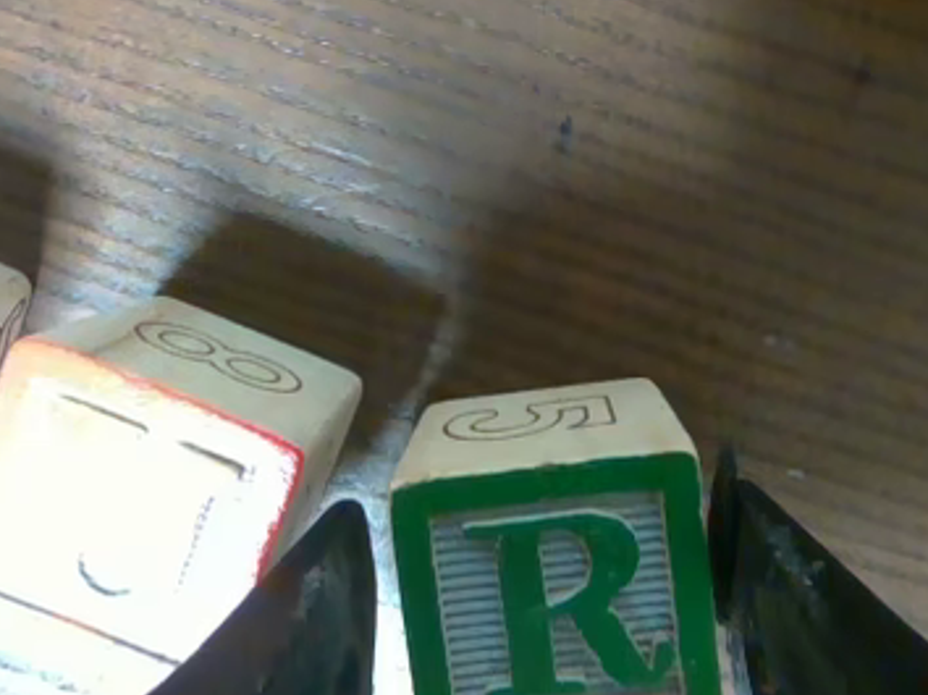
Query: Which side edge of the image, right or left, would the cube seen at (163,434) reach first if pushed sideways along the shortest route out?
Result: left
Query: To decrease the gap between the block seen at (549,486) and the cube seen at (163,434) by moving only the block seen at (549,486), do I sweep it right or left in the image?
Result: left
